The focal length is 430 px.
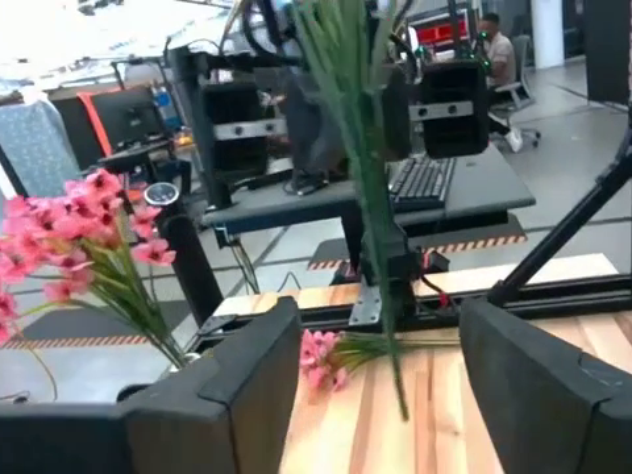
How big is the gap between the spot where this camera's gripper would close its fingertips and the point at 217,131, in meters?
0.209

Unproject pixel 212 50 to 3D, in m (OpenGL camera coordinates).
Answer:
(-0.244, 0.444, -1.034)

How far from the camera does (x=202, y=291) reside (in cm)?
170.6

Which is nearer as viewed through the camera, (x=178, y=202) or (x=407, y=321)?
(x=407, y=321)

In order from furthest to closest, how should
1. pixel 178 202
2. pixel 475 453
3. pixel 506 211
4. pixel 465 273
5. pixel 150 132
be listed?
pixel 150 132
pixel 178 202
pixel 506 211
pixel 465 273
pixel 475 453

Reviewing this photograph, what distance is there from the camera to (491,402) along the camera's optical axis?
0.279ft

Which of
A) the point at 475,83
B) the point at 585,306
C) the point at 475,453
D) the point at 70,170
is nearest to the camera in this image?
the point at 475,83

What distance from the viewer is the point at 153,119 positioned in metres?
4.191

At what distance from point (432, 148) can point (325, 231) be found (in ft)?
11.041

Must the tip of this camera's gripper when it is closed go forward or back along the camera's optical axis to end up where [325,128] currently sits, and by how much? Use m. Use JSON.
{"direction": "forward", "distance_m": 0.139}

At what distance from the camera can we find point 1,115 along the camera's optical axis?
4.950 meters

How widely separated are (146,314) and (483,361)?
42.4 centimetres

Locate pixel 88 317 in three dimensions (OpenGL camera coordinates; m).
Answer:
(-1.705, -0.611, -3.304)

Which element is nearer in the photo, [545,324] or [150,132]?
[545,324]

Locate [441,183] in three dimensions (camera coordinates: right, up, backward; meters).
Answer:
(0.320, 0.135, -1.065)

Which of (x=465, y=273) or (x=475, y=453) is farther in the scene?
(x=465, y=273)

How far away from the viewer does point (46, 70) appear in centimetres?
489.5

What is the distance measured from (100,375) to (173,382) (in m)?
2.841

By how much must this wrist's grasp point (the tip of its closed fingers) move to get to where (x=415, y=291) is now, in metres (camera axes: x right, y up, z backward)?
(0.164, -0.079, -0.655)

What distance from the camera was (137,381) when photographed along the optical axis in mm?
2375

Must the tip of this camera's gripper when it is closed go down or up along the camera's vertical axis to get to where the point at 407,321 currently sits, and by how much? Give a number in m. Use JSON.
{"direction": "down", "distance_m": 0.118}

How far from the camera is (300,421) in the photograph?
566 mm

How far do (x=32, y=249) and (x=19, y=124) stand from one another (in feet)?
18.947

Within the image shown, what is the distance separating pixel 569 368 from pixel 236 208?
1.093 metres

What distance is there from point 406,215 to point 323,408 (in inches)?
20.63

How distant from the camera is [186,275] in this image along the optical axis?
1.674m

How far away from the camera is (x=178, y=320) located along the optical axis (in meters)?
2.937
